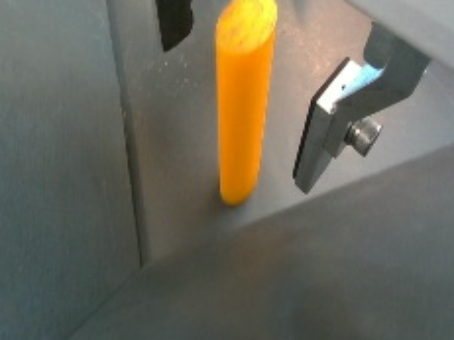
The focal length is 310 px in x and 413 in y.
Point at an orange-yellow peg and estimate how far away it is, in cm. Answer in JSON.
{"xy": [246, 28], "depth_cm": 13.0}
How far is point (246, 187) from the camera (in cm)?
19.6
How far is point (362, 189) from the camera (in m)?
0.193
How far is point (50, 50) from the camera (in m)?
0.208
